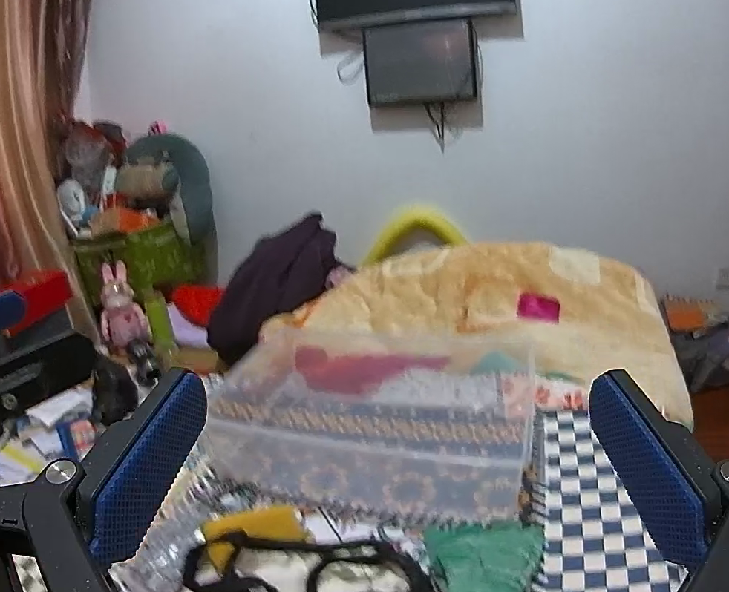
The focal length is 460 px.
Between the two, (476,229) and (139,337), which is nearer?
(139,337)

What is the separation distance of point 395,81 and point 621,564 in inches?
61.32

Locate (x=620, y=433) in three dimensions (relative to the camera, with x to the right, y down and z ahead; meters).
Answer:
(0.059, 0.034, 0.093)

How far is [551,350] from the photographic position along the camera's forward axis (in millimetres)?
703

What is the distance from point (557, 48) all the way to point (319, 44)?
89.7cm

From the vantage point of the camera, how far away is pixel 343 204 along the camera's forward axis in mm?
1792

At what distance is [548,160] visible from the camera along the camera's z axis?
150.9 centimetres

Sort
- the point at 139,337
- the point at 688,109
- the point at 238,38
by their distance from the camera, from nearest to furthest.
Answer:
the point at 139,337, the point at 688,109, the point at 238,38

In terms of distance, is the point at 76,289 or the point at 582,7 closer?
the point at 582,7

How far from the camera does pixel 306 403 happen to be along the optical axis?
0.475m

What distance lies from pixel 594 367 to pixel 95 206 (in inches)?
76.74

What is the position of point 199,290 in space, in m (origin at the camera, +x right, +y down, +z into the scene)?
(-0.498, -0.009, 1.324)

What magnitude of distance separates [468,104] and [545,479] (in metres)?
1.467

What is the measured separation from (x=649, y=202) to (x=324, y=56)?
136.4cm

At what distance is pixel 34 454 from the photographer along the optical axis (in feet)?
2.368

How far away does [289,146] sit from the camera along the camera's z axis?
1.760m

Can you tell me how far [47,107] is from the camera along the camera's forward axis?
1.670m

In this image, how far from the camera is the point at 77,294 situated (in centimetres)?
168.3

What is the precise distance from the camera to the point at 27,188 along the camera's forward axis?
149.9cm

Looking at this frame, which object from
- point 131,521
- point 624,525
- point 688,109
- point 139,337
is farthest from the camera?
point 688,109

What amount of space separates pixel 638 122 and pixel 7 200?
8.192ft

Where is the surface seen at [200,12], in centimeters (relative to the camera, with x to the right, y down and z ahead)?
(-74.5, -120.8, 163.0)
